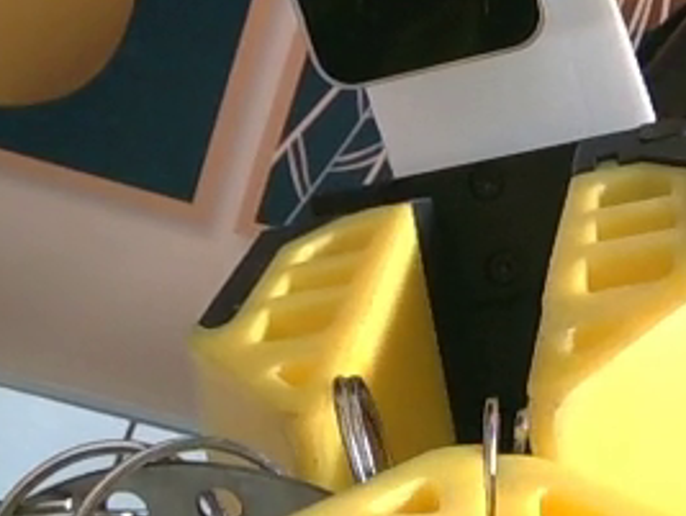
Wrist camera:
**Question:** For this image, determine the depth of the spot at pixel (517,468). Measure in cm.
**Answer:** 8.8

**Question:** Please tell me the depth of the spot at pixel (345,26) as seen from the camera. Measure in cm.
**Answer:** 18.0

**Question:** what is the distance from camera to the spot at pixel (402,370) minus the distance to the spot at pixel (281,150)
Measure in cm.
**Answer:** -53.1

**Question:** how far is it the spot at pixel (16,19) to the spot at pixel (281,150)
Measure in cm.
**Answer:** 18.1

